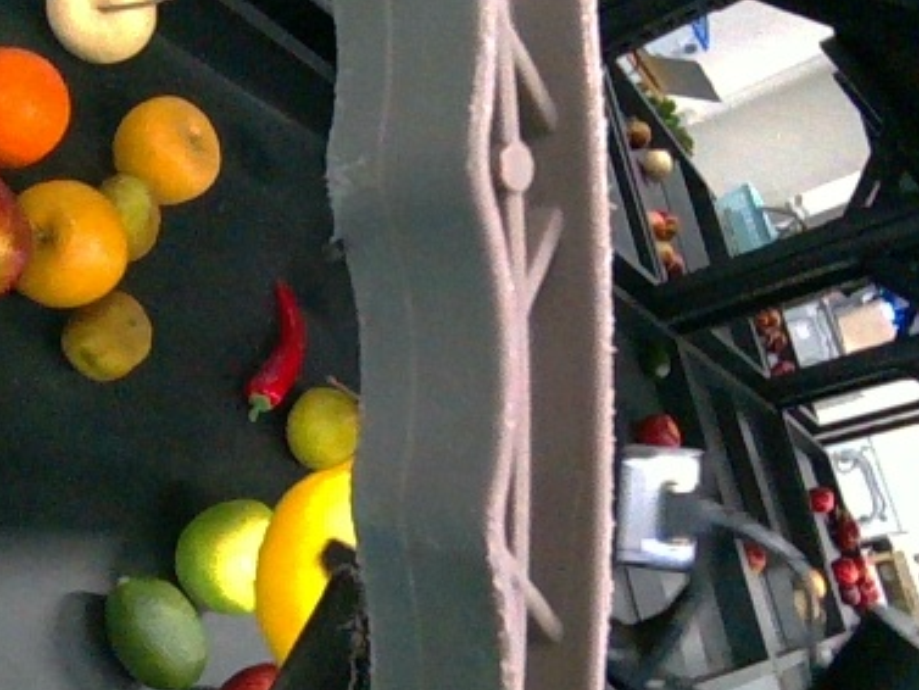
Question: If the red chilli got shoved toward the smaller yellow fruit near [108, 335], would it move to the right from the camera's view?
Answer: No

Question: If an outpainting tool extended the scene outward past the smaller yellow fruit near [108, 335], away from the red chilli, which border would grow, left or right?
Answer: Left

